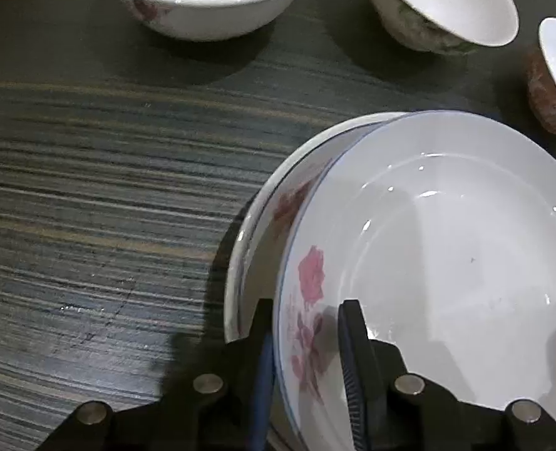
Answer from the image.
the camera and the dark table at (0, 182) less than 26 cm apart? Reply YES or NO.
YES
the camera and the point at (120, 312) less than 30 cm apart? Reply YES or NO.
YES
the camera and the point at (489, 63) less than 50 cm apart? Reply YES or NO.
YES
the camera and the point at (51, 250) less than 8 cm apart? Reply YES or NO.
NO
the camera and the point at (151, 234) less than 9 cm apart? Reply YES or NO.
NO
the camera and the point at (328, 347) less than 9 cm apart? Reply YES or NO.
NO
